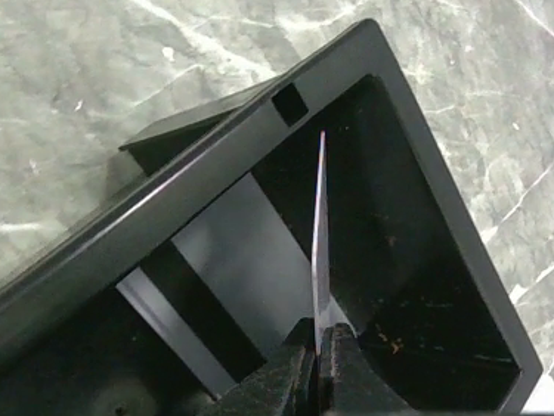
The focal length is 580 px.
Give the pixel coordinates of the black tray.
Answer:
(173, 216)

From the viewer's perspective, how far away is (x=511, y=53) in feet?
0.98

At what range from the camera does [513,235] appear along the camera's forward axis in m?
0.29

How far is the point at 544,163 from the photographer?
0.32 m

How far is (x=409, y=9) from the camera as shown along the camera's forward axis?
0.26 metres

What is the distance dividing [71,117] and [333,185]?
77mm

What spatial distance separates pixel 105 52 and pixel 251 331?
9.7 cm

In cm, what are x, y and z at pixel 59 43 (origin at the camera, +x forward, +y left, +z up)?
(17.4, 6.0, 4.5)

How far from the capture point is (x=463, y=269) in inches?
6.10

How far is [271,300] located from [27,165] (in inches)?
3.31

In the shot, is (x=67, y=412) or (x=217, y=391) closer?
(x=67, y=412)

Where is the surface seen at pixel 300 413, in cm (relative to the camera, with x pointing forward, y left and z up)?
(8.5, -0.4, -3.1)

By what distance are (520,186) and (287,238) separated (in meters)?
0.16

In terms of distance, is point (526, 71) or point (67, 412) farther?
point (526, 71)

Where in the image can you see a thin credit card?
[319, 229]

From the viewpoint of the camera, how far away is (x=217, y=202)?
0.617 feet

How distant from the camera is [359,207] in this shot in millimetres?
172

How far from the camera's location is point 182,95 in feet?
0.64

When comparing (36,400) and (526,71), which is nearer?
(36,400)
